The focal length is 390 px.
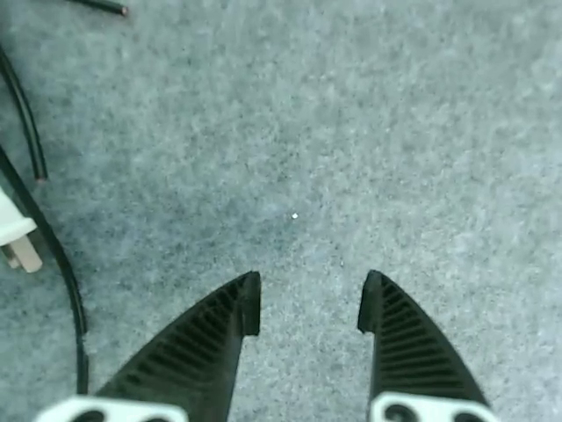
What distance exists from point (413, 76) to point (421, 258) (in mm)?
71

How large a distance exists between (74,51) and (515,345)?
0.678 feet

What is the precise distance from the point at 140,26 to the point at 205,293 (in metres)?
0.10

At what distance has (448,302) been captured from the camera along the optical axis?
0.16m

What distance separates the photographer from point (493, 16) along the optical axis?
14.7cm

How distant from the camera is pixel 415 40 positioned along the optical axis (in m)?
0.15

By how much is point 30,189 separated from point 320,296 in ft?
0.39

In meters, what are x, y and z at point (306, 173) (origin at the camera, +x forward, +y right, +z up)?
(0.152, 0.006, 0.015)

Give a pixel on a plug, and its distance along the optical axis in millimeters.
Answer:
[13,237], 136 millimeters

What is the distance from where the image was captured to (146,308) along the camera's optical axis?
157mm

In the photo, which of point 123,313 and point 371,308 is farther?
point 123,313

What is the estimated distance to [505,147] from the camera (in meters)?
0.15

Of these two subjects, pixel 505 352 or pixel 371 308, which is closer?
pixel 371 308

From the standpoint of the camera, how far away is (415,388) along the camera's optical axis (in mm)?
81

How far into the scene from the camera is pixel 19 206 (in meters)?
0.14

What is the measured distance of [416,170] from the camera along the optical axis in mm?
154

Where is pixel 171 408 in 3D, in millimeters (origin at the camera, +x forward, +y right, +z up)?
(75, -23, -37)
